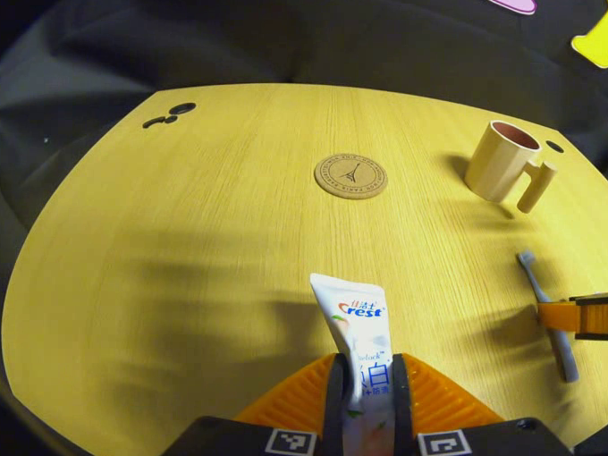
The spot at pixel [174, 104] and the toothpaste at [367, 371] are 24.7 inches apart.
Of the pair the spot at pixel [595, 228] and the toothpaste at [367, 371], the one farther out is the spot at pixel [595, 228].
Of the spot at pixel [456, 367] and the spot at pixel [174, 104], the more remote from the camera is the spot at pixel [174, 104].
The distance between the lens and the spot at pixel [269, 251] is 11.1 inches.
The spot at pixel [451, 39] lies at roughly 15.8 inches from the camera.
